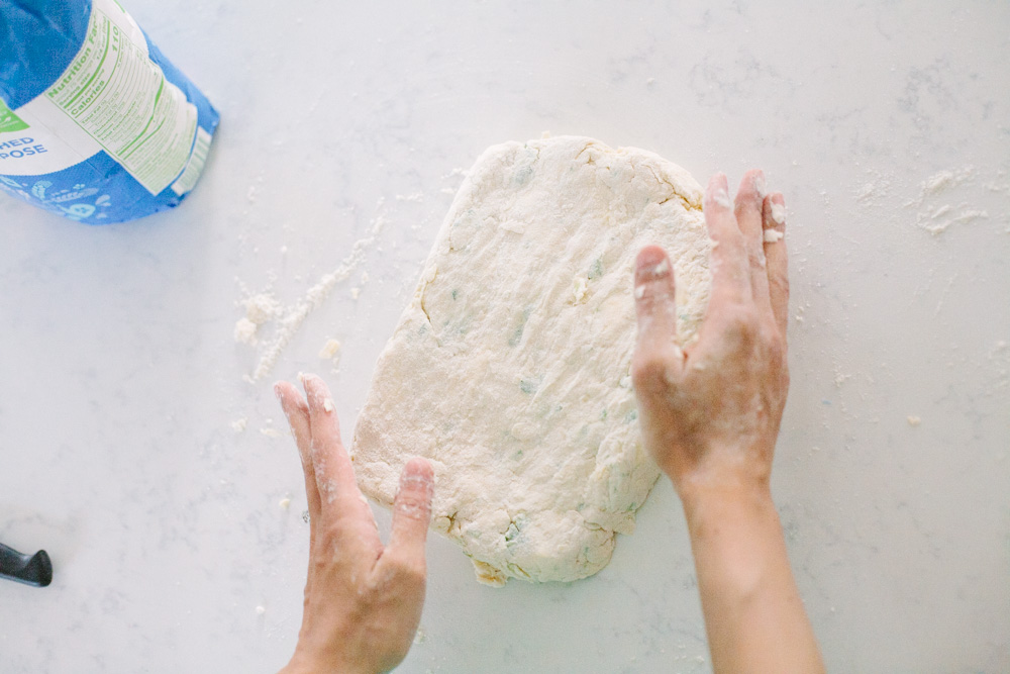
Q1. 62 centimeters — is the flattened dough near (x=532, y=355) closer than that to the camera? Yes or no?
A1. yes

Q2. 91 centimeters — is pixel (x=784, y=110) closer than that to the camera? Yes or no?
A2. yes

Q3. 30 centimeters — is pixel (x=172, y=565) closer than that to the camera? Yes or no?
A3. no

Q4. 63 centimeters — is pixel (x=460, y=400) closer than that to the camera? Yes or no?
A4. yes

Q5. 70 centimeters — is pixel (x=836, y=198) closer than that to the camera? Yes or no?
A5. yes

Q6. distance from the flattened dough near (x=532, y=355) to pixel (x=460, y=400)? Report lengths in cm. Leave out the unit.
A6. 4.7

